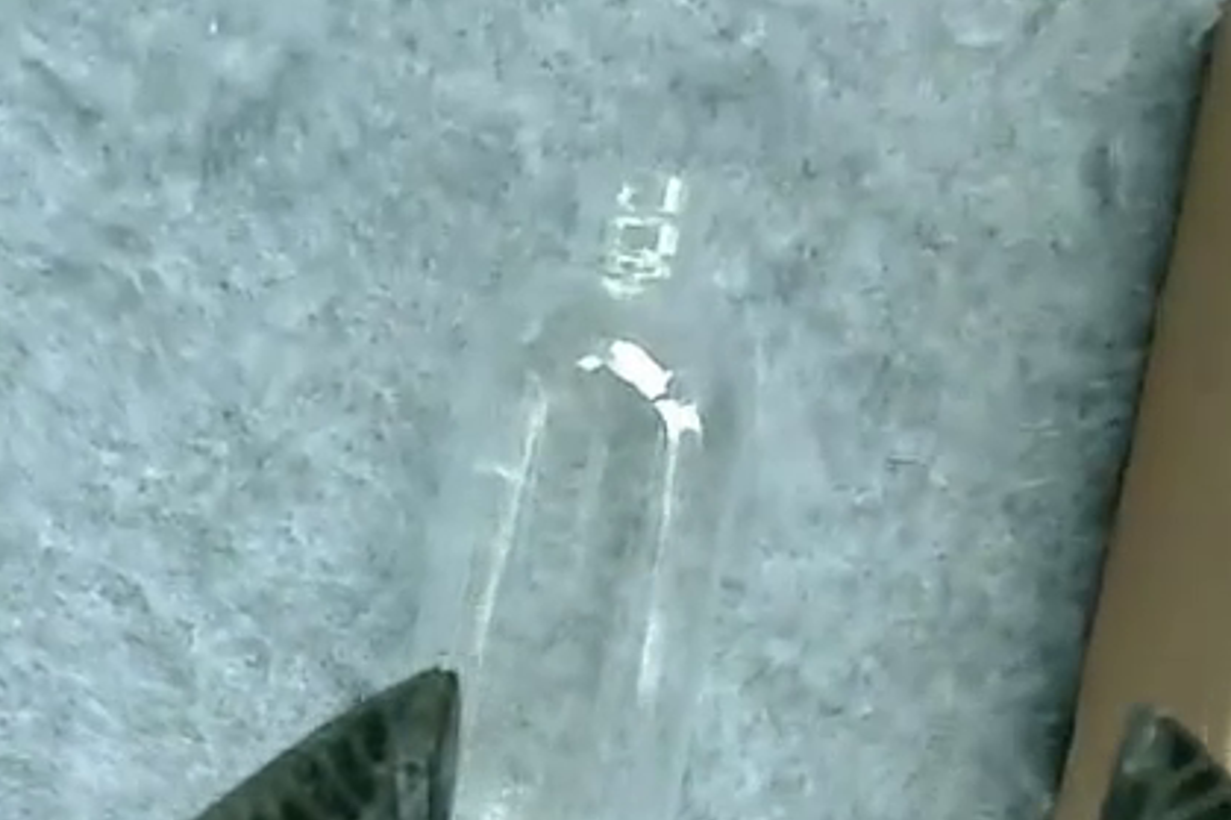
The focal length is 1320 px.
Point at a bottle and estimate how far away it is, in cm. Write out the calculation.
Pixel: (597, 439)
Edges: (431, 551), (712, 598)
Apparent size = √((712 - 431)² + (598 - 551)²) = 285 px
Actual size ≈ 4.6 cm
Distance = focal length × actual size / apparent size = 1320 × 4.6 / 285 = 21.3 cm
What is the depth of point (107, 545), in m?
0.200
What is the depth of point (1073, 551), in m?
0.222
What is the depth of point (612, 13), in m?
0.201
